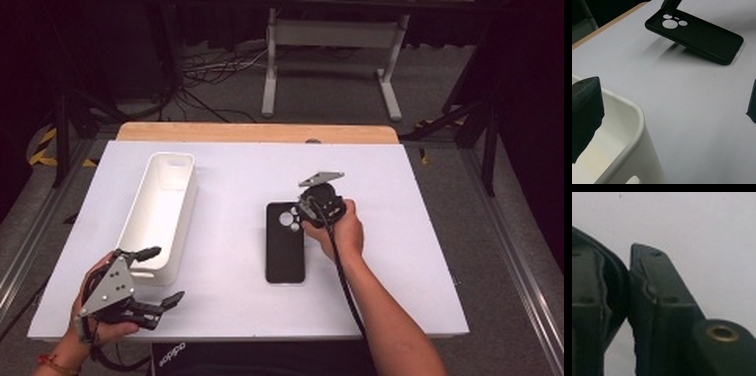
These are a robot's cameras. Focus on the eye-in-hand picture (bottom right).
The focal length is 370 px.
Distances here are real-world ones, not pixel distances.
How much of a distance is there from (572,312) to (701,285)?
111 millimetres

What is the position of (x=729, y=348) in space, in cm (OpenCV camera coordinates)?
(1.1, 1.1, 7.1)

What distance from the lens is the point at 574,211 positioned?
7.02 inches

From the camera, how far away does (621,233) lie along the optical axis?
0.591ft

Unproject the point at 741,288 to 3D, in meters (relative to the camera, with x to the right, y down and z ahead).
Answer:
(0.035, 0.002, 0.184)

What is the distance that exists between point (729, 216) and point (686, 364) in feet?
0.435

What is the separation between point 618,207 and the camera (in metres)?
0.185

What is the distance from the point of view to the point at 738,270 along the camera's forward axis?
188 millimetres

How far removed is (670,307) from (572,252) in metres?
0.030

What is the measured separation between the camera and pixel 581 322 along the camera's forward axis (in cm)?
7.5

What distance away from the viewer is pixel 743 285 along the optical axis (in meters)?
0.185

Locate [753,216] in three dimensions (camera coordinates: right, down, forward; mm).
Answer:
(45, -35, 203)

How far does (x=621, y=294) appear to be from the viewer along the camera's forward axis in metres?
0.097

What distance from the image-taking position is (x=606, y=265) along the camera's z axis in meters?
0.096

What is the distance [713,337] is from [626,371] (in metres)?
0.089

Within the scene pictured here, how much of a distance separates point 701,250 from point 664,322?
11.1 cm

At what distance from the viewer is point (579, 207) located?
18.0 centimetres
